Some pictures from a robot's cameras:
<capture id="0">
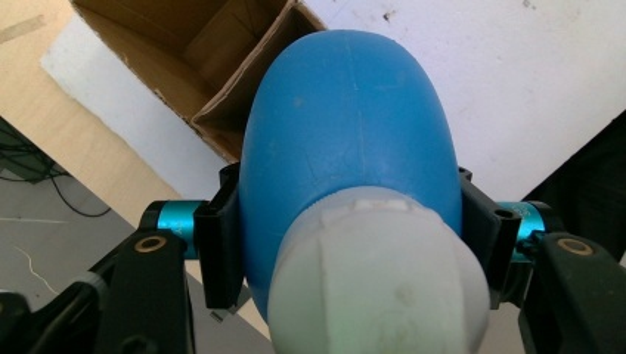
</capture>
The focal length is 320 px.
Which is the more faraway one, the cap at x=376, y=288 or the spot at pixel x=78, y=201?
the spot at pixel x=78, y=201
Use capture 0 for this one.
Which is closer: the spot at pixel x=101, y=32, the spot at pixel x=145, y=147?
the spot at pixel x=101, y=32
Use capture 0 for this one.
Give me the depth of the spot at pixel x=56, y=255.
around 113.3 centimeters
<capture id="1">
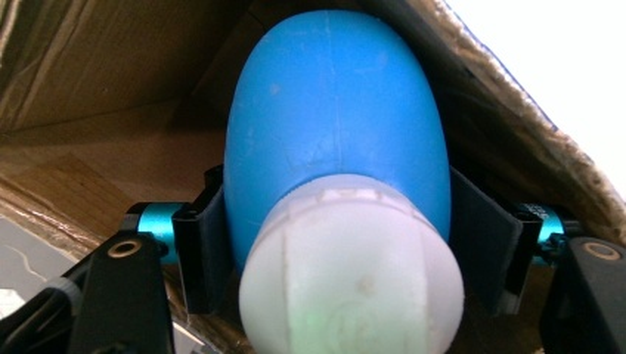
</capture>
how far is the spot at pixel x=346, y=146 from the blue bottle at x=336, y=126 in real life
around 0.5 centimeters
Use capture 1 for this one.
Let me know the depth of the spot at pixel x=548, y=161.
around 7.7 centimeters
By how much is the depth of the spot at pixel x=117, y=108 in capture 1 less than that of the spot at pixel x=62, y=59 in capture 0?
22.3 centimeters
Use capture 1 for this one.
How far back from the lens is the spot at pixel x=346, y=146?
around 7.0 centimeters
